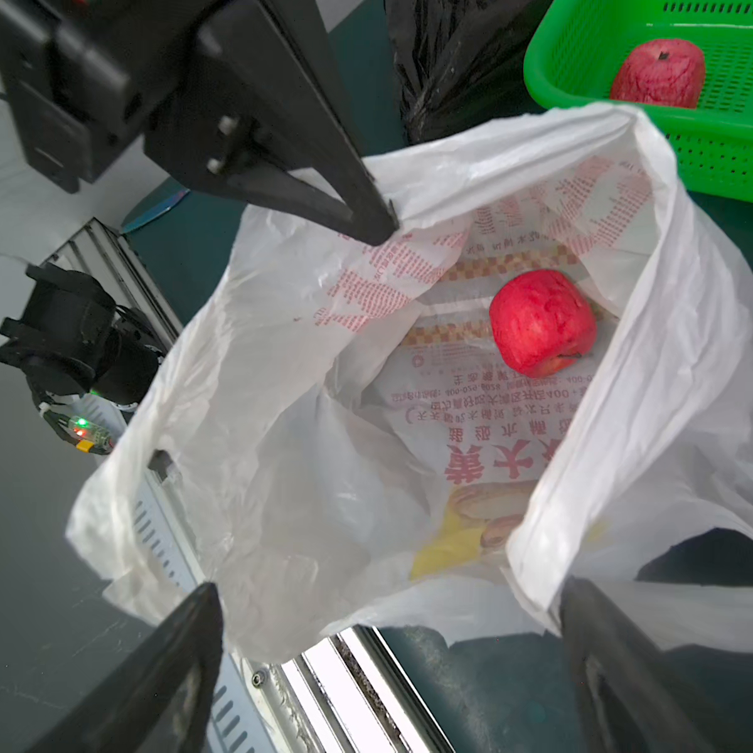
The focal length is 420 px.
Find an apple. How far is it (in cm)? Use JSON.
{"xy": [543, 320], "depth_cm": 27.6}
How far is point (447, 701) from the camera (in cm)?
28.6
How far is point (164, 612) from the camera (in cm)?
11.6
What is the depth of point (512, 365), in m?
0.305
